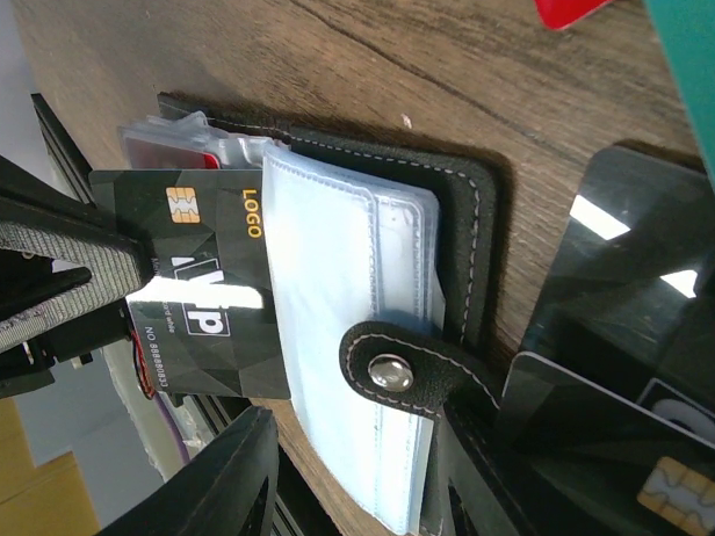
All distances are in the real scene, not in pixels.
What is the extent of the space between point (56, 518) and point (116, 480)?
402 millimetres

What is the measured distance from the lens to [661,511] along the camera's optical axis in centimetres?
6.9

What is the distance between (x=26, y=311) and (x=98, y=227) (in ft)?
0.118

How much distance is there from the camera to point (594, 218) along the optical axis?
64 millimetres

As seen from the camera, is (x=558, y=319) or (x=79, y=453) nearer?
(x=558, y=319)

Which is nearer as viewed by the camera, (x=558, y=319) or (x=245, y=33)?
(x=558, y=319)

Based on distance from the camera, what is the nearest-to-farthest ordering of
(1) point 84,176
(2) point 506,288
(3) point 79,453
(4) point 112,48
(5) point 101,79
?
(2) point 506,288 → (4) point 112,48 → (5) point 101,79 → (1) point 84,176 → (3) point 79,453

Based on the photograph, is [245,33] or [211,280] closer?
[245,33]

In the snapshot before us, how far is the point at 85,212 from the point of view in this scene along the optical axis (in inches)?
5.48

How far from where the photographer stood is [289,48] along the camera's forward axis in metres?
0.108

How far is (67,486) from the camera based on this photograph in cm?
306.4

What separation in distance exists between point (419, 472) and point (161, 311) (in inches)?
4.19

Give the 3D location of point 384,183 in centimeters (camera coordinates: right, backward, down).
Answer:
(0.5, -8.7, -1.6)

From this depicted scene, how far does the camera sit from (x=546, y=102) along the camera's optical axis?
0.065 meters

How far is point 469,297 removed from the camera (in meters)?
0.085

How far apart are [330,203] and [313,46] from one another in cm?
3.7

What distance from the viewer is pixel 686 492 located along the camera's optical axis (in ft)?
0.214

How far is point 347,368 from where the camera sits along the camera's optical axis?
0.099 meters

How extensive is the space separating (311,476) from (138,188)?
13.4cm

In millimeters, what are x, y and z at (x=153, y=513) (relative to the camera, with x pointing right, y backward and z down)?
(-24, -52, 29)

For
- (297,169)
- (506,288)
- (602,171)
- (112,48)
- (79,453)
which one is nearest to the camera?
(602,171)

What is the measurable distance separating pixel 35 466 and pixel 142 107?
3.906m

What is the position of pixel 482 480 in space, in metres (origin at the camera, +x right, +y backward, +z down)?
(0.018, -0.064, 0.030)
